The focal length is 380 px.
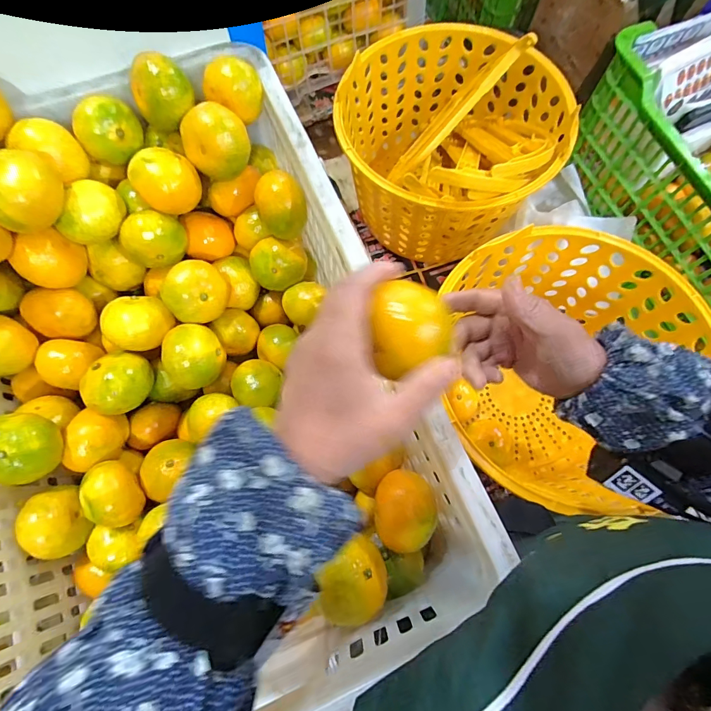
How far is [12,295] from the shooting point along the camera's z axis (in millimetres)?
410

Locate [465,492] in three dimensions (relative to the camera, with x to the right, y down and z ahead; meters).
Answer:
(0.078, 0.098, 0.274)

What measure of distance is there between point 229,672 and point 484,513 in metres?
0.18

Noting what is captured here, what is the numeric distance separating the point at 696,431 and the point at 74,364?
1.823 feet

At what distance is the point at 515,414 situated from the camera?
593 mm

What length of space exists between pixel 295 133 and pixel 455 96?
43.1 cm

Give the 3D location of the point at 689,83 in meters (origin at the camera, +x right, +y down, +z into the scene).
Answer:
(0.461, -0.375, 0.531)

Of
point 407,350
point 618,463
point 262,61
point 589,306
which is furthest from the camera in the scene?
point 589,306

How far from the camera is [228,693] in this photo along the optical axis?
7.29 inches

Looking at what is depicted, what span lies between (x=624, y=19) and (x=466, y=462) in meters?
0.69

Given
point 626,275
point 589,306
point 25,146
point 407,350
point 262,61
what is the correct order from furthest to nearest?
1. point 589,306
2. point 626,275
3. point 262,61
4. point 25,146
5. point 407,350

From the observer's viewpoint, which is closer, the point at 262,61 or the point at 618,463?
the point at 618,463

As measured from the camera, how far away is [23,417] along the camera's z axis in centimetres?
36.8

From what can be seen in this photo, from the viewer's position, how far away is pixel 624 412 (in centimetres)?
25.8

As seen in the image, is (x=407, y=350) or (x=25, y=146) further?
(x=25, y=146)

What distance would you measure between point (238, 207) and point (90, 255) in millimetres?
170

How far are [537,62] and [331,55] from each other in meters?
0.34

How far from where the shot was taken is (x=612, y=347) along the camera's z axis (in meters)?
0.27

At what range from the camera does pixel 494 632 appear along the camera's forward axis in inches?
7.43

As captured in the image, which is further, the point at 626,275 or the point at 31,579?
the point at 626,275

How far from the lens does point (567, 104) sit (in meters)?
0.55

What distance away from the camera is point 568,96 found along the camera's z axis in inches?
21.71

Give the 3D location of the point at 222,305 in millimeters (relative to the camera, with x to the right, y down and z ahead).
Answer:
(-146, -56, 425)
